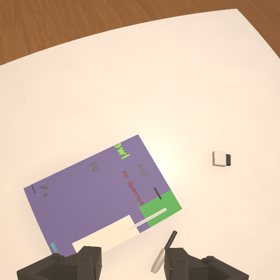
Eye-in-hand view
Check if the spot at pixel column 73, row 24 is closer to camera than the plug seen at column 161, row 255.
No.
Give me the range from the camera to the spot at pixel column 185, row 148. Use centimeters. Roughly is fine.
39 centimeters.
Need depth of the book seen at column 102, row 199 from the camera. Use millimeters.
318 millimeters.
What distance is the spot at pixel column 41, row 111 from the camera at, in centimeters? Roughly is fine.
39 centimeters.
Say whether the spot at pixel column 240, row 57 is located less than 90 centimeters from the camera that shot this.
Yes.
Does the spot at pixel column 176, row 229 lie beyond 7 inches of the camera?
Yes.
